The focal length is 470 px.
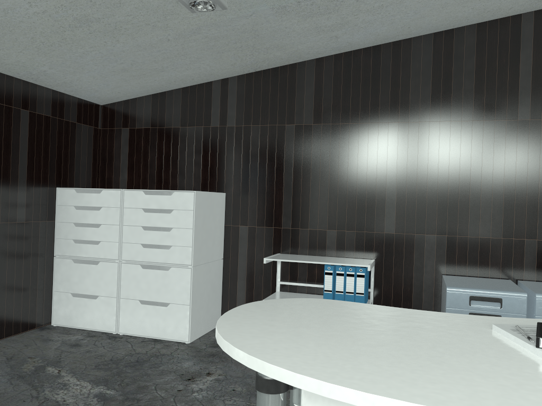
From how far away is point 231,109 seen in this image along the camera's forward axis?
4135 mm

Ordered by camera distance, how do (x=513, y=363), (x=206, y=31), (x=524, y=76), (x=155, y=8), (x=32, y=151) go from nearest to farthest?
(x=513, y=363) → (x=155, y=8) → (x=206, y=31) → (x=524, y=76) → (x=32, y=151)

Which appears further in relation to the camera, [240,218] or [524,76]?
[240,218]

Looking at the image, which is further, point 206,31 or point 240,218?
point 240,218

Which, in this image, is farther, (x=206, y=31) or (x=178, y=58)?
(x=178, y=58)

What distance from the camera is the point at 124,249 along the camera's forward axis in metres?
3.74

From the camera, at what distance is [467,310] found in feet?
9.87

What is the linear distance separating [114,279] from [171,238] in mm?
620

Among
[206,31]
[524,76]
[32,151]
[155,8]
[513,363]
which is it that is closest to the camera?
[513,363]

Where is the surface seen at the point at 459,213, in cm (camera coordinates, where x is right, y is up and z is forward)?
(143, -8, 356)

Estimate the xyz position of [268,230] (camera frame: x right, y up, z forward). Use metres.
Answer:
(-0.02, -0.24, 4.00)

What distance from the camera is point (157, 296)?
144 inches

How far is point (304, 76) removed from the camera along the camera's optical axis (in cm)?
395

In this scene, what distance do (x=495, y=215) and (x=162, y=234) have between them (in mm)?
2518

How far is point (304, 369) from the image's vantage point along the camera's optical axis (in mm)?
1016

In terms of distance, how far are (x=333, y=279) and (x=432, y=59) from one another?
6.15 ft

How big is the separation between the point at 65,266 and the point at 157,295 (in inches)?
34.9

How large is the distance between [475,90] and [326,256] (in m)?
1.71

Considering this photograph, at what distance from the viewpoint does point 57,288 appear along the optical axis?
3.94 metres

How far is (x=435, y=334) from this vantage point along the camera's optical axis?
1319 mm

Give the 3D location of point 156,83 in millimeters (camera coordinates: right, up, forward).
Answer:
(-998, 1044, 4105)

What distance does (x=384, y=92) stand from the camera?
12.3ft

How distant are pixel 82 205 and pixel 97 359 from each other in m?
1.29
